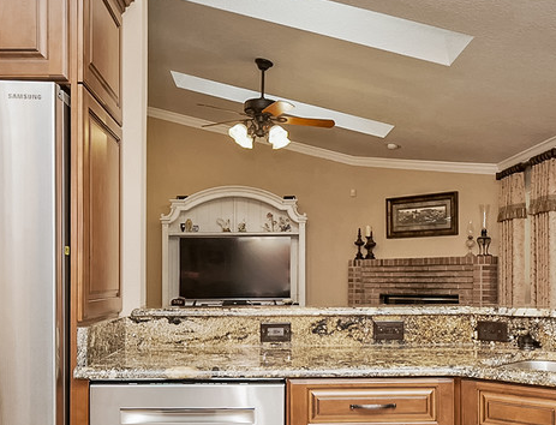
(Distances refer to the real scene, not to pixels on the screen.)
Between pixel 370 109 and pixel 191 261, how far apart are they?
2.84 meters

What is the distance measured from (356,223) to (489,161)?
169 cm

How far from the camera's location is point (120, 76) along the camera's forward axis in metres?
2.58

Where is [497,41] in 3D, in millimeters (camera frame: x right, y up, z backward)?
(1266, 961, -3486)

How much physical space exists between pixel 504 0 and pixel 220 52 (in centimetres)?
243

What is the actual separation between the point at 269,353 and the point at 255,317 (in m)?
0.25

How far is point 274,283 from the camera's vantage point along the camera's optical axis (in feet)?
22.6

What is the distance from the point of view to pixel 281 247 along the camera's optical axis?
22.7ft

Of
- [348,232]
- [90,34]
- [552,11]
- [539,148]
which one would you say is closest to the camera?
[90,34]

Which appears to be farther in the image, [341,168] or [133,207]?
[341,168]

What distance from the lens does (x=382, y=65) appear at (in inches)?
167

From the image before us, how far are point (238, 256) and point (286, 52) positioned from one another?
295cm

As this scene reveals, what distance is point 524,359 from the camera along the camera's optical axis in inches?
81.0

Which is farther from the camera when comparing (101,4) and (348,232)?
(348,232)

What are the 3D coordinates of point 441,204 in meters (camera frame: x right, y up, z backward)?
(1.86, 0.07, -6.67)

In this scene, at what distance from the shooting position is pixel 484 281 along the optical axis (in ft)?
19.9

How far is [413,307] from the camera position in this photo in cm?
240

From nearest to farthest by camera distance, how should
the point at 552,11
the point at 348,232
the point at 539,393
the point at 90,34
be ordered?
the point at 539,393 < the point at 90,34 < the point at 552,11 < the point at 348,232

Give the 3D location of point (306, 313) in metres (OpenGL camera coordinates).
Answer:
(0.12, -0.42, -2.39)

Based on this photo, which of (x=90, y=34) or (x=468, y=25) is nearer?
(x=90, y=34)

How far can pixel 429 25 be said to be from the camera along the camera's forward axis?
367cm

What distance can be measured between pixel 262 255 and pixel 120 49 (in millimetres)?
4506

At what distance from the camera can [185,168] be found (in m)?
7.47
